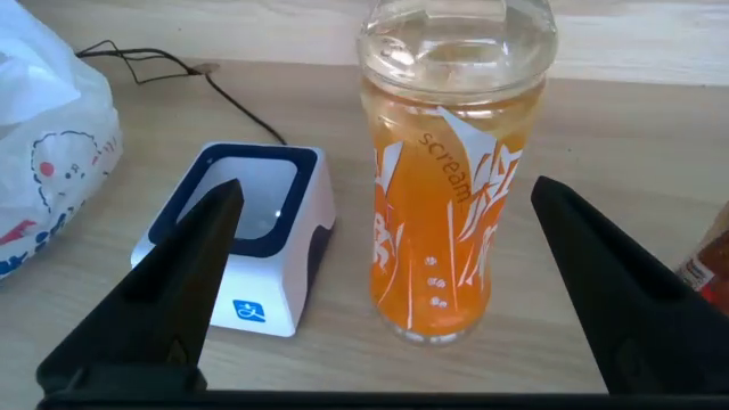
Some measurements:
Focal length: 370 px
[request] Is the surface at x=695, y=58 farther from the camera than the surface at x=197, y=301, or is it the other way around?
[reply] The surface at x=695, y=58
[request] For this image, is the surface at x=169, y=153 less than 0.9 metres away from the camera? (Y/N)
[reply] Y
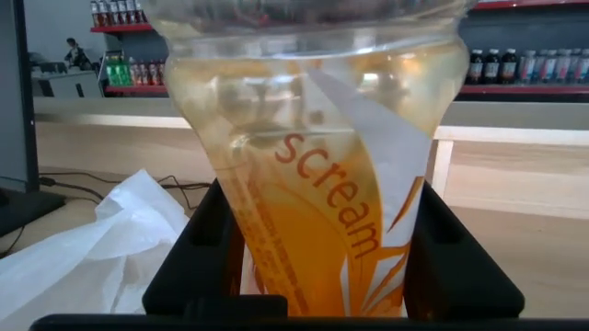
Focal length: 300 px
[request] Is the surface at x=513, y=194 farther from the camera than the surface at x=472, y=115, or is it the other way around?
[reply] The surface at x=513, y=194
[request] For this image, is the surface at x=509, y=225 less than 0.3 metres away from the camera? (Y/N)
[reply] N
